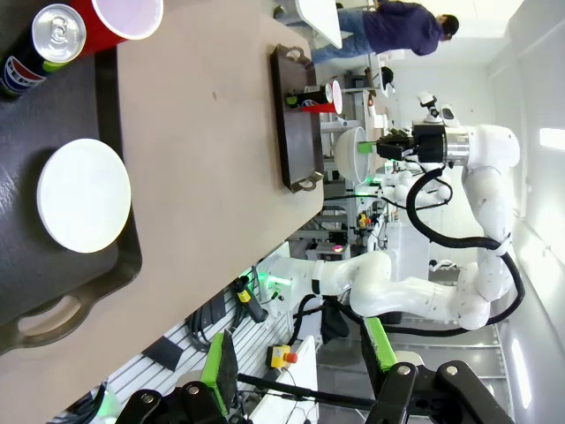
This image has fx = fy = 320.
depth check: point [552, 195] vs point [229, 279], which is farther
point [552, 195]

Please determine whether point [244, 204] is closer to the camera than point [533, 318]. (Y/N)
Y.

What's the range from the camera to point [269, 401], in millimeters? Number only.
869

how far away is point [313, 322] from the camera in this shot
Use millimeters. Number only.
2419

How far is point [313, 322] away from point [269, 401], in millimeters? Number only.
1599

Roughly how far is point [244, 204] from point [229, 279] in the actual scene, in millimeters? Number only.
156

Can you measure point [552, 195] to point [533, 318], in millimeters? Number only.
1332

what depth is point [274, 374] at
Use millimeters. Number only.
1029

